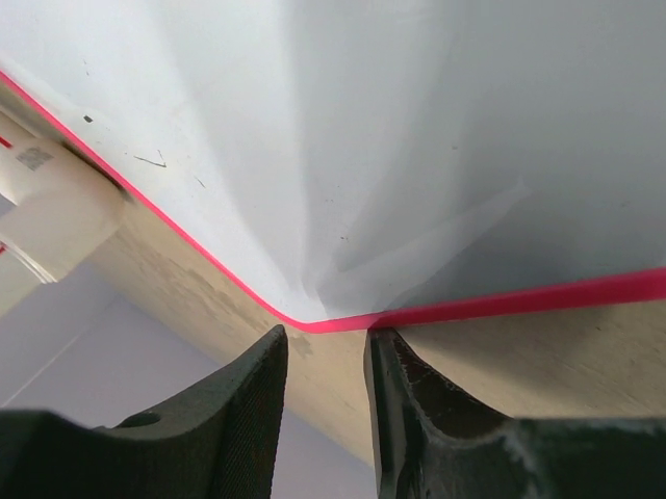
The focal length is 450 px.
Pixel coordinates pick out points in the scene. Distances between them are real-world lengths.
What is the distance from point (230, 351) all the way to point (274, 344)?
325 mm

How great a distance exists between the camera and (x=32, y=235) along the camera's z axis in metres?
0.194

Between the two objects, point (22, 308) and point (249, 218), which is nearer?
point (249, 218)

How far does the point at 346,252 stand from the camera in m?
0.122

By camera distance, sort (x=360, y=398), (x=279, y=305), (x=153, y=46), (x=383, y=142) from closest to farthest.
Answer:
1. (x=383, y=142)
2. (x=153, y=46)
3. (x=279, y=305)
4. (x=360, y=398)

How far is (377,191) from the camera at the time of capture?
9.2 cm

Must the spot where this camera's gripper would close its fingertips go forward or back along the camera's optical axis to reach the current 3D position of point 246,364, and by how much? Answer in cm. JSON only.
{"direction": "back", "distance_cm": 4.4}

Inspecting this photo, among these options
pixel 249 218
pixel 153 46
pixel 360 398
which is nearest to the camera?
pixel 153 46

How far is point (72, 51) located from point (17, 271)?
0.352 ft

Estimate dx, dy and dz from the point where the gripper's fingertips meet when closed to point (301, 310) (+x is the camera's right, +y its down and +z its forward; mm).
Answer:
(-14, 0, 39)

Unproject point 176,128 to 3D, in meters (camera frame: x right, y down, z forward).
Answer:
(-0.043, -0.034, 0.127)

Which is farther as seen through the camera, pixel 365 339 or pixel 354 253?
pixel 365 339

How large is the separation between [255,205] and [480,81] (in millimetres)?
87

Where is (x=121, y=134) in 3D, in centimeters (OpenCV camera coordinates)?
(-7.2, -3.9, 15.6)

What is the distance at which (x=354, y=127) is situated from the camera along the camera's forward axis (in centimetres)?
8.2

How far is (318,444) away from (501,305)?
1.519ft

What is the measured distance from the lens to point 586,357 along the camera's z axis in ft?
0.293

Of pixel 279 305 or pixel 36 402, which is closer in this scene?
pixel 279 305

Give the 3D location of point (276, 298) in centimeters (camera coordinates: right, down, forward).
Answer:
(-2.5, 2.2, 19.9)

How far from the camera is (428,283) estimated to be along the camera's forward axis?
0.107m

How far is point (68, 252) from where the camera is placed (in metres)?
0.202

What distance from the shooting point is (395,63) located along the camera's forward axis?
66 millimetres

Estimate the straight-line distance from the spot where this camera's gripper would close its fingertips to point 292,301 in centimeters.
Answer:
4.0

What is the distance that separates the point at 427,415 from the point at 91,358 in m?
0.677

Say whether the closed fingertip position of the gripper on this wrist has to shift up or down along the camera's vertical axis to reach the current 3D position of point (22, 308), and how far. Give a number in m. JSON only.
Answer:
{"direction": "down", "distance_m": 0.049}

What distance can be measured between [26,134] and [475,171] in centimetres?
22.4

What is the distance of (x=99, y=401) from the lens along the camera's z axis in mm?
596
